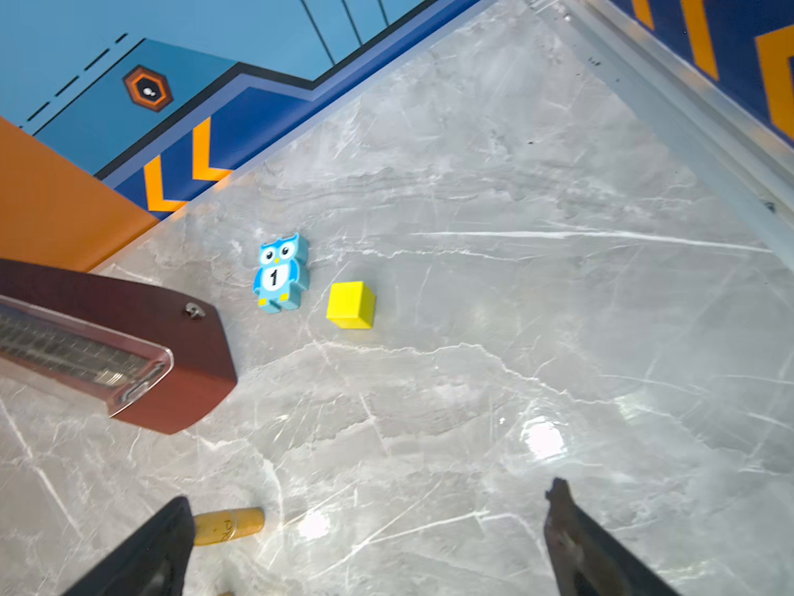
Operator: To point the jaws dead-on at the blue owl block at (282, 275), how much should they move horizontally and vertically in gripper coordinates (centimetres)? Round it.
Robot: 9 to the left, 4 down
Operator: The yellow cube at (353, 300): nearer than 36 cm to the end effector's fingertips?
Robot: yes
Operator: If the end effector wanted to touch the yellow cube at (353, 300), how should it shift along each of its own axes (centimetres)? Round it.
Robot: 1 to the left, 3 down, 20 forward
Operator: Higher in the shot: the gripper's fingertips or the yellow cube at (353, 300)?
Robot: the yellow cube at (353, 300)
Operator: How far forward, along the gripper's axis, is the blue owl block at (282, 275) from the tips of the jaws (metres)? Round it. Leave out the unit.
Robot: 0.26
